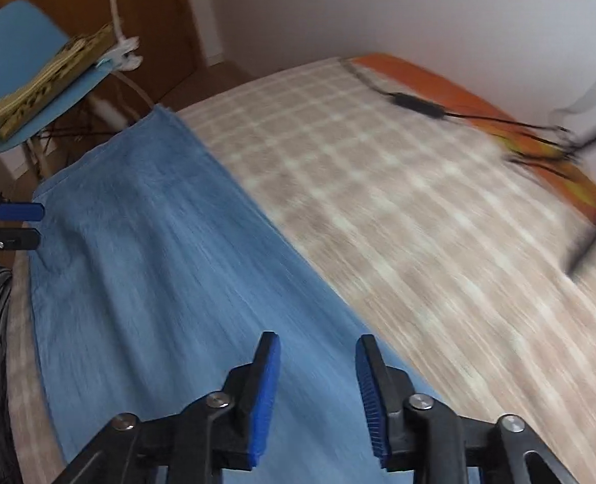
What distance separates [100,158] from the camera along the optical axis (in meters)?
0.335

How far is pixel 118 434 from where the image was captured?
62 millimetres

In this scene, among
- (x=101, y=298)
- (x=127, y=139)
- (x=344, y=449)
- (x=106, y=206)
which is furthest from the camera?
(x=127, y=139)

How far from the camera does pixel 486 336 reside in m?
0.174

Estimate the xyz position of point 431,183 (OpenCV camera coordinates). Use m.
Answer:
(0.116, -0.052, 0.255)

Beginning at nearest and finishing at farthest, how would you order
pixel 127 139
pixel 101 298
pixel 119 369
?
pixel 119 369
pixel 101 298
pixel 127 139

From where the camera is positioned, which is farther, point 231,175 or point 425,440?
point 231,175

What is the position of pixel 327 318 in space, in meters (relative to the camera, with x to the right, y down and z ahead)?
(0.017, 0.045, 0.179)

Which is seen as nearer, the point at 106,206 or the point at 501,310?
the point at 501,310

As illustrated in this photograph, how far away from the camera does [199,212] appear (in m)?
0.247

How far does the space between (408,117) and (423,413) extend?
1.070 feet

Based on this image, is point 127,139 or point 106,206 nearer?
point 106,206

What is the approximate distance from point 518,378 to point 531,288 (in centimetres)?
7.1

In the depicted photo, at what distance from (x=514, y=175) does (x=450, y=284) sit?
6.01 inches

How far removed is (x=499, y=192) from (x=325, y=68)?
0.317 metres

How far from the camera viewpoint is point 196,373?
0.538ft

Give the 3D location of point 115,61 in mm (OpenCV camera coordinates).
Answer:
(-425, -420, 550)

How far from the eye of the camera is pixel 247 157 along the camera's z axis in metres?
0.302

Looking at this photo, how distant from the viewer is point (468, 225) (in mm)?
225

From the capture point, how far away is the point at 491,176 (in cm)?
25.4

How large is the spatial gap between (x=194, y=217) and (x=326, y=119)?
7.23 inches

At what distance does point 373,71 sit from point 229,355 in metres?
0.421

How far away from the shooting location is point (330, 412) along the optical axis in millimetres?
142
